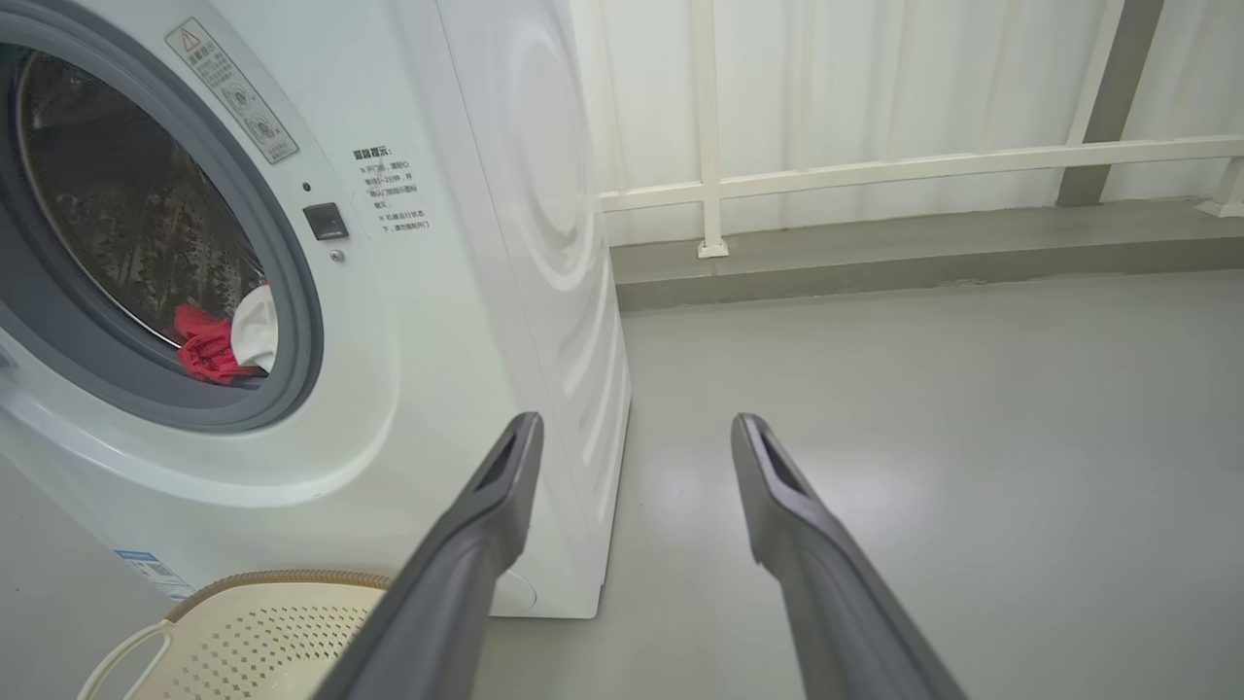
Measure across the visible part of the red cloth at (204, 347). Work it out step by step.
Physical size ≈ 5.0 cm
Opposite edges: (182, 361), (230, 332)
Size in pixels = √((230 - 182)² + (361 - 332)²) = 56 px
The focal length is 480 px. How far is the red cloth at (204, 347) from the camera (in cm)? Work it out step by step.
Depth = focal length · physical size / size in pixels = 480 · 5.0 / 56 = 42.9 cm
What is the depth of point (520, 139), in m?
0.364
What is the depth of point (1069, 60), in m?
0.918
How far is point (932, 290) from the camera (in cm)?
102.1
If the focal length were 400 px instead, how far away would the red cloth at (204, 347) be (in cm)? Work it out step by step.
Depth = focal length · physical size / size in pixels = 400 · 5.0 / 56 = 35.7 cm
